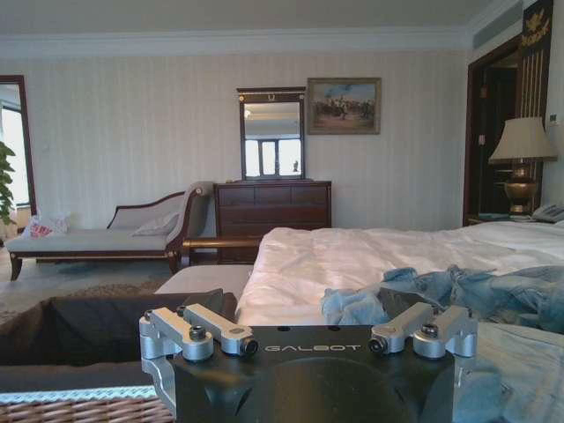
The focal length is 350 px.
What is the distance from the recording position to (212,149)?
3857 mm

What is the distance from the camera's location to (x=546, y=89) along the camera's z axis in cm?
265.8

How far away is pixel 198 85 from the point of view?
12.418ft

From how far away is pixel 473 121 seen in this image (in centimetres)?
371.7

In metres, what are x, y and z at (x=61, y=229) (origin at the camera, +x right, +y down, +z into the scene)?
(-2.240, 0.140, 3.472)

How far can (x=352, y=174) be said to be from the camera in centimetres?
390.3

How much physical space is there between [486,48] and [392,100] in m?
0.987

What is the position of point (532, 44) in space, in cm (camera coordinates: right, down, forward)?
(199.4, -137.3, 276.9)

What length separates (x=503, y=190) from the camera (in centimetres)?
368.7

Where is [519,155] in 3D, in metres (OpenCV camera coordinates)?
(1.691, -0.432, 2.477)

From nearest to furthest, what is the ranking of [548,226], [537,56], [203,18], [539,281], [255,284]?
[539,281] → [255,284] → [548,226] → [537,56] → [203,18]

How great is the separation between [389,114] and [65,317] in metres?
3.739

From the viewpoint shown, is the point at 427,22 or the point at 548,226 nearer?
the point at 548,226

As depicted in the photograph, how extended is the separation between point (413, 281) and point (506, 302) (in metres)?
0.173

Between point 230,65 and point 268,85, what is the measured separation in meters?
0.464

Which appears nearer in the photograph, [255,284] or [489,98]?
[255,284]

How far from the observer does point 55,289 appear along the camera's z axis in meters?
2.978

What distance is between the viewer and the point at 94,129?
3.824 m

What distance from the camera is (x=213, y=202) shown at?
3639 millimetres

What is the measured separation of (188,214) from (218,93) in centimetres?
147.1

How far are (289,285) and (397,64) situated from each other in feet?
11.824

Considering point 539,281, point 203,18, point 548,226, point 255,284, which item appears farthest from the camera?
point 203,18

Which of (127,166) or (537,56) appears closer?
(537,56)
